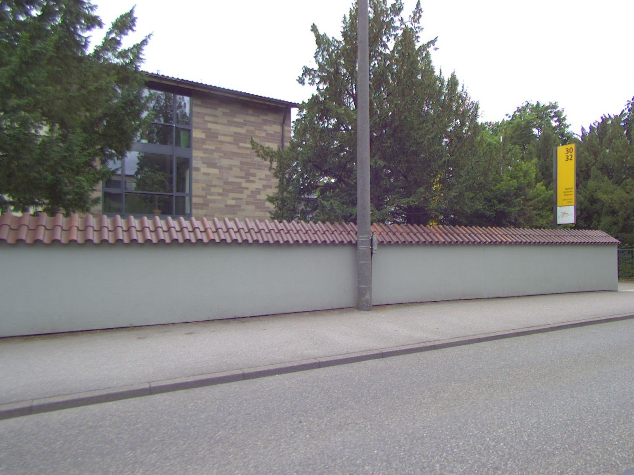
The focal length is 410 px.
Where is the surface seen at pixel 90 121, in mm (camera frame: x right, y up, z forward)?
(-5010, 2458, 9349)

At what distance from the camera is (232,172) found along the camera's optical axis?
2000 cm

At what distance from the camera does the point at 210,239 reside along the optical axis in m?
7.86

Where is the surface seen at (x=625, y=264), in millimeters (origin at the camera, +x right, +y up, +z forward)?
(16294, -1374, 20560)

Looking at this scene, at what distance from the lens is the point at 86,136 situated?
8.99 meters

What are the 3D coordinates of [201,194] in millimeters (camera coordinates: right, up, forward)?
(-5330, 1890, 19223)

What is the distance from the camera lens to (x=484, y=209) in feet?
41.7

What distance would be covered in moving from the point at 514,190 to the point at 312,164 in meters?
6.83

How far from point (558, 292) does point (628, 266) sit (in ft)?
39.5

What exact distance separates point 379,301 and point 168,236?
4.82m

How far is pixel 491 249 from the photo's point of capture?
1139 centimetres

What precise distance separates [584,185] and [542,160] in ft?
9.59

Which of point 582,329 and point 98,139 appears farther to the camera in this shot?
point 98,139

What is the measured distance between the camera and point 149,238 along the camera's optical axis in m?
7.32

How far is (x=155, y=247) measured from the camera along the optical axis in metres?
7.42

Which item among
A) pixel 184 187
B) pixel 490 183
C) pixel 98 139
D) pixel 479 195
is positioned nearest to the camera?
pixel 98 139

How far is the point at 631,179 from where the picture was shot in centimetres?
2209

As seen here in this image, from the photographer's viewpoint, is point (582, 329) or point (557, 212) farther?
point (557, 212)

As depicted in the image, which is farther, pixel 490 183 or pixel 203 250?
pixel 490 183

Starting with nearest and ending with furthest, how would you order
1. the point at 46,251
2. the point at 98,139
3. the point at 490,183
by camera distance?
the point at 46,251 < the point at 98,139 < the point at 490,183

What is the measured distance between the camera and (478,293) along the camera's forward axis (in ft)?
36.3

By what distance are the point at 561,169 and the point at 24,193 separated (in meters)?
14.9

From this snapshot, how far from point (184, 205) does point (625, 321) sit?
56.9 feet
